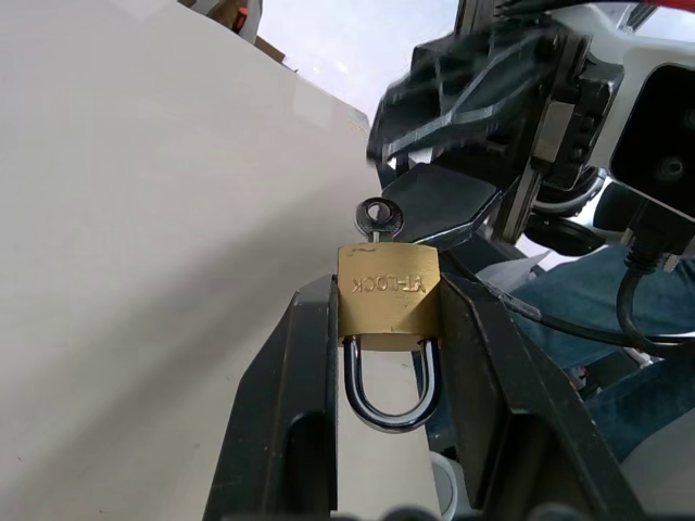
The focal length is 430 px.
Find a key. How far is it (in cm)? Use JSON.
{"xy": [379, 217], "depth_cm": 11.6}
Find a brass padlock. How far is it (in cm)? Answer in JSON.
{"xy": [388, 305], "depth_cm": 9.5}
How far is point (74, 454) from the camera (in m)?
0.172
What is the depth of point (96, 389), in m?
0.193
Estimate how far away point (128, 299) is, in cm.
23.2
